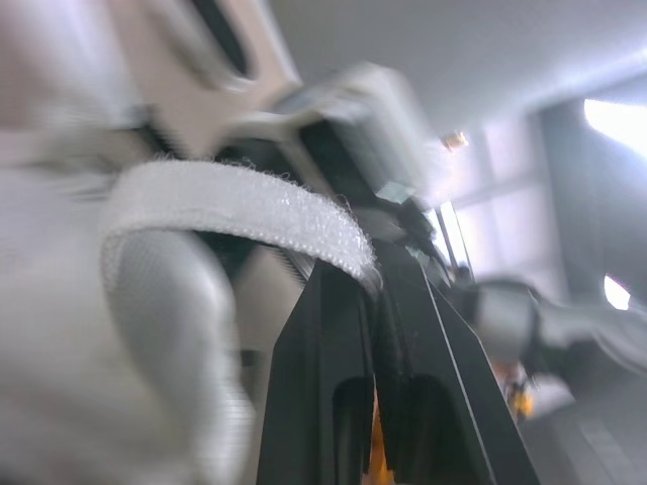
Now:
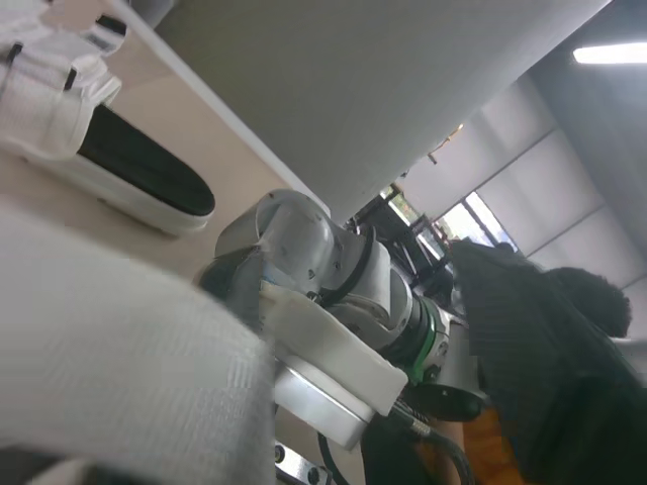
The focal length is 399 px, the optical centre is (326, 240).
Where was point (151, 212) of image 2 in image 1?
[204, 52]
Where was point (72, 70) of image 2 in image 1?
out of view
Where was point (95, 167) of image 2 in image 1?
out of view
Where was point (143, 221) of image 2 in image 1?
[194, 58]
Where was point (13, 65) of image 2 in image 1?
out of view
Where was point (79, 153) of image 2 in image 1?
out of view
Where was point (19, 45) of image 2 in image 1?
out of view
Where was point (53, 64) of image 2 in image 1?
out of view
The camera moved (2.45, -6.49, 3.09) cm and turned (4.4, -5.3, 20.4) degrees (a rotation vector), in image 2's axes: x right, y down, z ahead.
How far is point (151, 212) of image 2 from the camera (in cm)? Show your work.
Match in image 1: (204, 52)
Lens distortion: small
Without the rotation = (204, 52) rotated by (-4.4, 5.3, -20.4) degrees = (197, 137)
Shift in y = 137 - 212 = -75 px
Pixels from centre = 137 - 240 = -103 px
Depth = (focal length * move down - pixels from centre * move ahead) / shift = (399 * (-6.49) - (-103) * 3.09) / (-75) = (-2589.51 - (-318.27)) / (-75) = -2271.24 / (-75) = 30.3 cm
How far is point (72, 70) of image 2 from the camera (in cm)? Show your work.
Match in image 1: out of view, so can't triangulate
Estimated depth ≈ 23.6 cm
